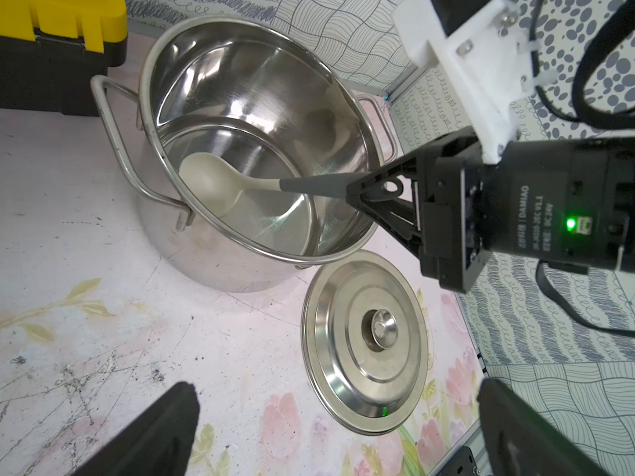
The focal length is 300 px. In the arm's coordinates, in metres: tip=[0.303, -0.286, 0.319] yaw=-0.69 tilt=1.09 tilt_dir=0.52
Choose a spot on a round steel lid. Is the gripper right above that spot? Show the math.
Round steel lid: pixel (364, 338)
Spot straight below the gripper: (180, 403)
Error right in the picture ≈ 0.243 m
Error up in the picture ≈ 0.085 m
Picture right, in the arm's axes = (cos(yaw), sin(yaw)) = (cos(-0.69), sin(-0.69)) = (0.771, -0.637)
Picture up, in the arm's axes = (-sin(yaw), cos(yaw)) = (0.637, 0.771)
Move = error right * picture right + error up * picture up = 0.243 * (0.771, -0.637) + 0.085 * (0.637, 0.771) = (0.241, -0.089) m
New position = tip + move = (0.303, -0.286) + (0.241, -0.089) = (0.544, -0.375) m
Distance to move = sqrt(0.241^2 + (-0.089)^2) = 0.257 m
Lined up (within 0.02 m)? 0.257 >= 0.02, so no
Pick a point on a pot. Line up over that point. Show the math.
Pot: pixel (239, 96)
Spot straight below the gripper: (180, 403)
Error right in the picture ≈ -0.021 m (as if seen from straight overhead; perspective puts the point's pixel right of the landing spot)
Error up in the picture ≈ 0.351 m
Picture right, in the arm's axes = (cos(yaw), sin(yaw)) = (cos(-0.69), sin(-0.69)) = (0.771, -0.637)
Picture up, in the arm's axes = (-sin(yaw), cos(yaw)) = (0.637, 0.771)
Move = error right * picture right + error up * picture up = -0.021 * (0.771, -0.637) + 0.351 * (0.637, 0.771) = (0.207, 0.284) m
New position = tip + move = (0.303, -0.286) + (0.207, 0.284) = (0.510, -0.002) m
Distance to move = sqrt(0.207^2 + 0.284^2) = 0.351 m
Already lined up (within 0.02 m)? 0.351 >= 0.02, so no
